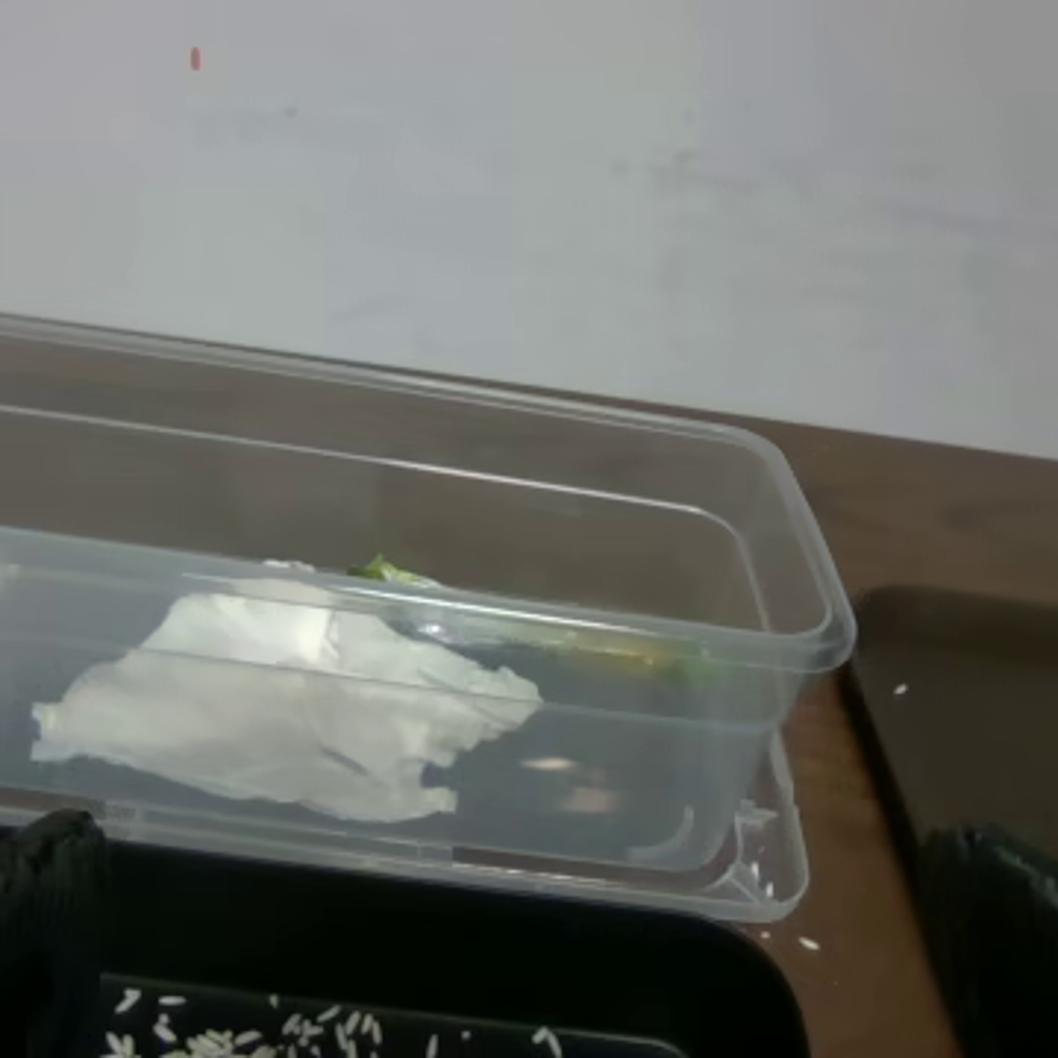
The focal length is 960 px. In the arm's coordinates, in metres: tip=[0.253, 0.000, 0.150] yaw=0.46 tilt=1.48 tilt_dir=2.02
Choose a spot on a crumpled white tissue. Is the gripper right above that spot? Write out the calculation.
Crumpled white tissue: pixel (292, 706)
Where the gripper would land: below the image
Gap right in the image ≈ -0.047 m
Gap up in the image ≈ 0.137 m
Image right, in the arm's axes = (cos(yaw), sin(yaw)) = (cos(0.46), sin(0.46)) = (0.896, 0.444)
Image up, in the arm's axes = (-sin(yaw), cos(yaw)) = (-0.444, 0.896)
Move = gap right · image right + gap up · image up = -0.047 · (0.896, 0.444) + 0.137 · (-0.444, 0.896) = (-0.103, 0.102) m
Goal = tip + move = (0.253, 0.000) + (-0.103, 0.102) = (0.150, 0.102) m
Length of the move = √((-0.103)² + 0.102²) = 0.145 m
Lined up (within 0.02 m)? 0.145 ≥ 0.02, so no
